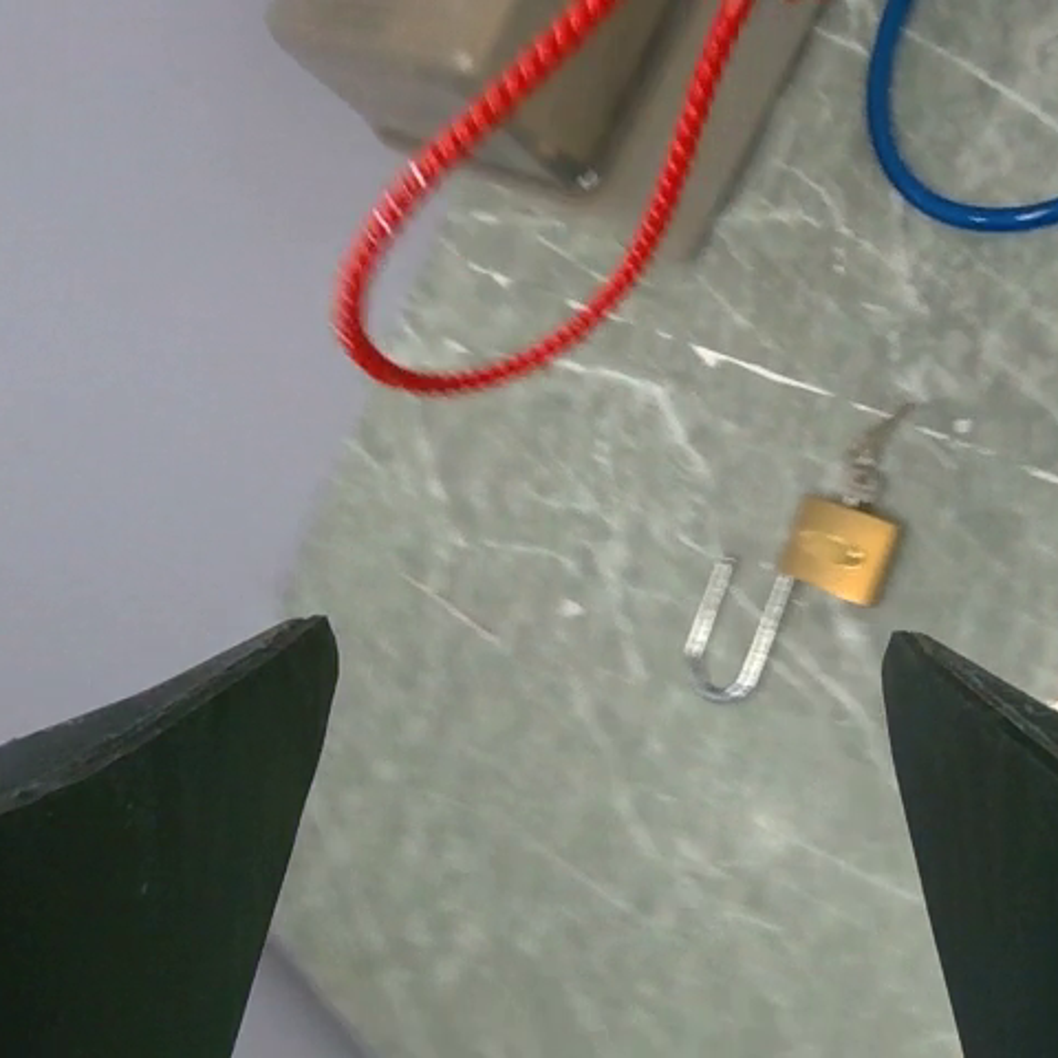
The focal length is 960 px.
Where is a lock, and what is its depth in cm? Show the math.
Position in the image: (840, 541)
Edge pixels: (792, 531), (889, 567)
Size in pixels = sqrt((889 - 792)**2 + (567 - 531)**2) = 103 px
Physical size ~ 5.6 cm
Distance = focal length * physical size / size in pixels = 960 * 5.6 / 103 = 52.2 cm
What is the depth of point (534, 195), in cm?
52.8
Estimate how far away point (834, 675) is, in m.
0.50
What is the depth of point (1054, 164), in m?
0.48
